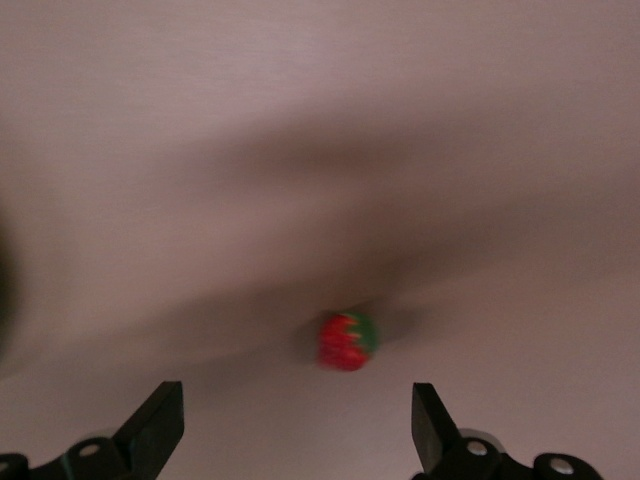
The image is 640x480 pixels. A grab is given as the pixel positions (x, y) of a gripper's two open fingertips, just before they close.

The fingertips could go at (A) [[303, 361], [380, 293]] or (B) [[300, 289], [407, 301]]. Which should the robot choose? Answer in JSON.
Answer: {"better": "A", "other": "slips"}

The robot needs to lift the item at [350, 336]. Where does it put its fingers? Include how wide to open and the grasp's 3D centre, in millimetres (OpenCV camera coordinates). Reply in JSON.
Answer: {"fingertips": [[299, 337], [392, 320]], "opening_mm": 53, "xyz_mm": [13, 47, 215]}

